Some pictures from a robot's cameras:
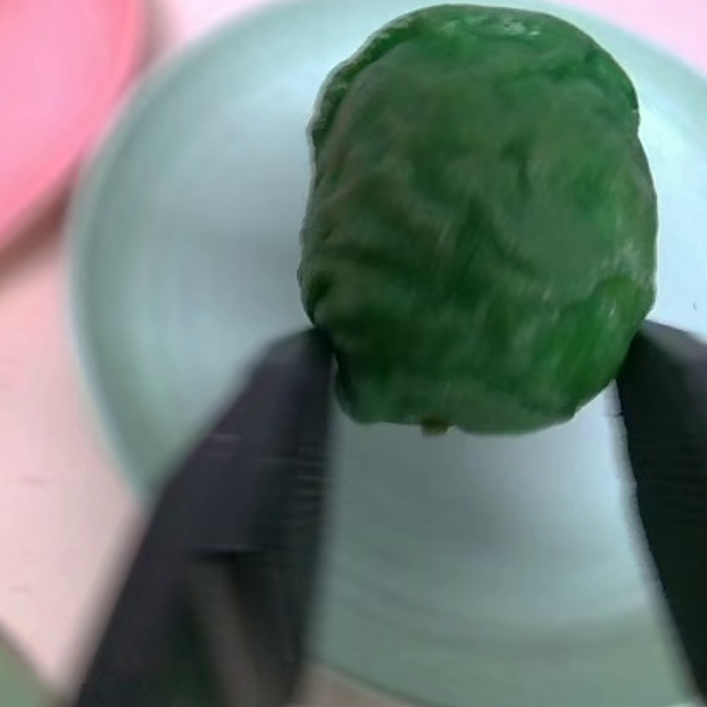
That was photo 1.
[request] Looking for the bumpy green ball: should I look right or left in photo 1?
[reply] Right
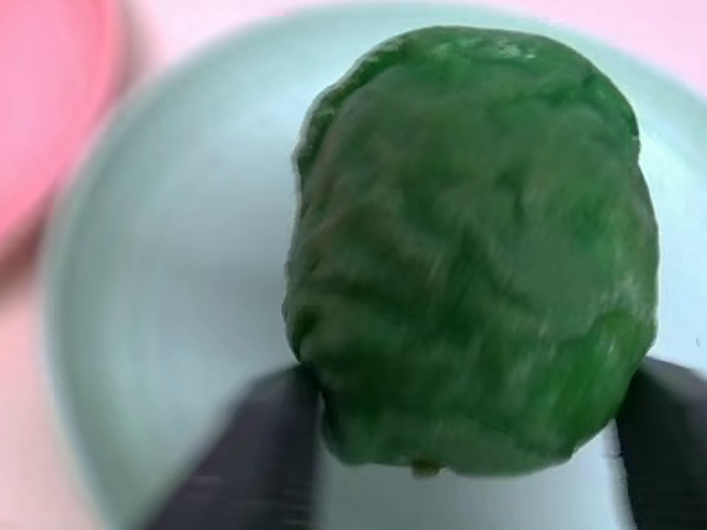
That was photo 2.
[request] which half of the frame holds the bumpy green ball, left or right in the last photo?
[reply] Right
